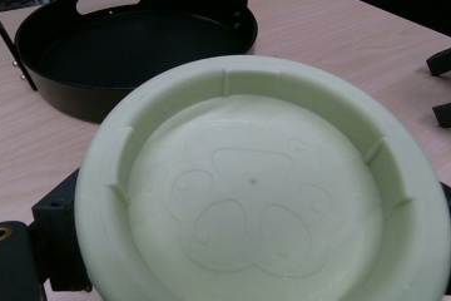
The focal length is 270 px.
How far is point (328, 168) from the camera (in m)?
0.08
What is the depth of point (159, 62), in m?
0.31
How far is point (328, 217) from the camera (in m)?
0.07
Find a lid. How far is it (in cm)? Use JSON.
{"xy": [259, 195], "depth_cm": 7.4}
